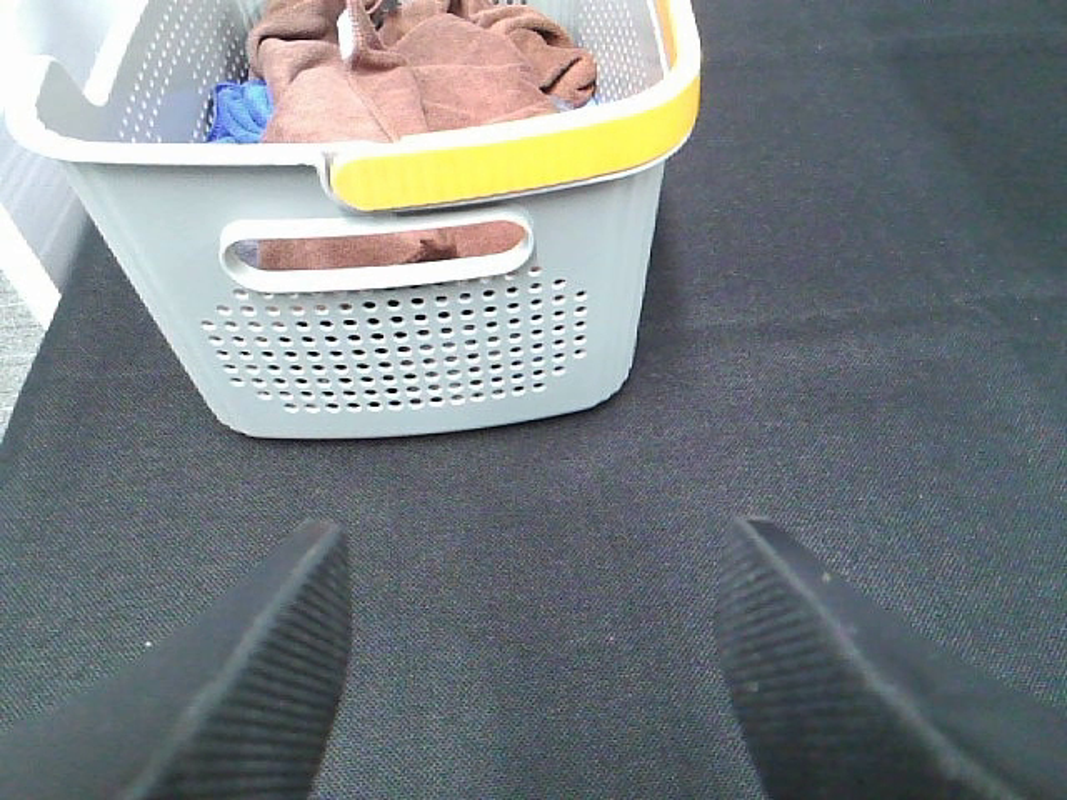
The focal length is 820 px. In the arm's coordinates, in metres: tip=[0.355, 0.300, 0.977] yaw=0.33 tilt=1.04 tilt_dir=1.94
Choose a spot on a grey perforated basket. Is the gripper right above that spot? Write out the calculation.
Grey perforated basket: pixel (419, 334)
Going straight down, the gripper lands: below the image
Gap right in the image ≈ -0.055 m
Gap up in the image ≈ 0.189 m
Image right, in the arm's axes = (cos(yaw), sin(yaw)) = (cos(0.33), sin(0.33)) = (0.946, 0.324)
Image up, in the arm's axes = (-sin(yaw), cos(yaw)) = (-0.324, 0.946)
Move = gap right × image right + gap up × image up = -0.055 × (0.946, 0.324) + 0.189 × (-0.324, 0.946) = (-0.113, 0.161) m
Target = tip + move = (0.355, 0.300) + (-0.113, 0.161) = (0.242, 0.461) m
Distance to move = √((-0.113)² + 0.161²) = 0.197 m
Lined up (within 0.02 m)? 0.197 ≥ 0.02, so no
